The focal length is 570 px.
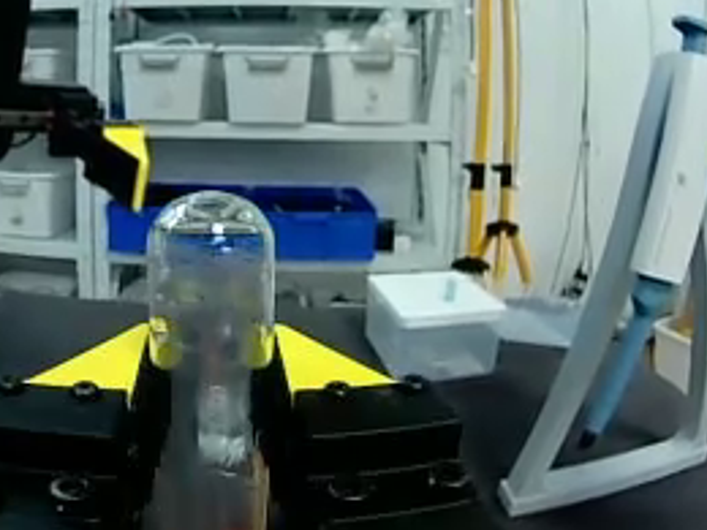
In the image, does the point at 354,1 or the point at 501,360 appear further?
the point at 354,1

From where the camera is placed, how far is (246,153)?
89.32 inches

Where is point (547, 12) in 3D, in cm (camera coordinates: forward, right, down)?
(230.1, 92.4, -105.3)

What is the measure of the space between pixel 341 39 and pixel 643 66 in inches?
67.10

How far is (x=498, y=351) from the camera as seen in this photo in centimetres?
57.6

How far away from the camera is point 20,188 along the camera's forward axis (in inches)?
65.72

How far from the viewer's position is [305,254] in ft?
5.80

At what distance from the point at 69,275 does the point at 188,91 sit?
92.0 cm

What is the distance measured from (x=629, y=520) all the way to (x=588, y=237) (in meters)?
2.47

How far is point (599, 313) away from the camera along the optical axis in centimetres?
30.4

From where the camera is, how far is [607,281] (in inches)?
11.93

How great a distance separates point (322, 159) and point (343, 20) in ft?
1.86

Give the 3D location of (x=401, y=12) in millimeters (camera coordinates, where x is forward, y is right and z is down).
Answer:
(1530, 158, -707)

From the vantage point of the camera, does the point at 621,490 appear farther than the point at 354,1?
No

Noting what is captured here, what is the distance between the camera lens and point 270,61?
5.223 feet

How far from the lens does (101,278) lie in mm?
1773

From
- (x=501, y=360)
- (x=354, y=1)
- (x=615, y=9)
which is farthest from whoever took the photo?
(x=615, y=9)

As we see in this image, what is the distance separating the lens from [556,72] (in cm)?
236.8

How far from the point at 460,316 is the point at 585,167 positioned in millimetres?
2269

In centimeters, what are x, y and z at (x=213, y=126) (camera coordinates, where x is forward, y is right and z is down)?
(166.2, -42.2, -41.8)

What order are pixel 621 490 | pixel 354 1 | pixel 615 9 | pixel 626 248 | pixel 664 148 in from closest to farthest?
pixel 664 148 → pixel 626 248 → pixel 621 490 → pixel 354 1 → pixel 615 9

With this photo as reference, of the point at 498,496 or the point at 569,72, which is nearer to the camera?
the point at 498,496

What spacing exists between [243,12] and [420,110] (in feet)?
2.52
